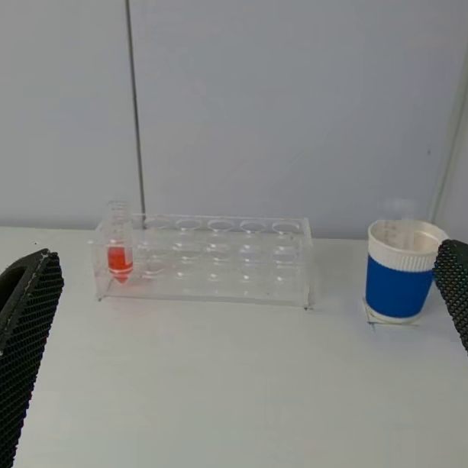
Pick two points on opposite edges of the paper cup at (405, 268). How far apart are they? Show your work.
True size: about 10.7 cm
Opposite edges: (403, 323), (408, 219)
Size in pixels = sqrt((408 - 403)^2 + (323 - 219)^2) = 104 px
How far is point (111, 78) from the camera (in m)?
0.61
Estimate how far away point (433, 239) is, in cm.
48.2
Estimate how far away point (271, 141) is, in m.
0.64
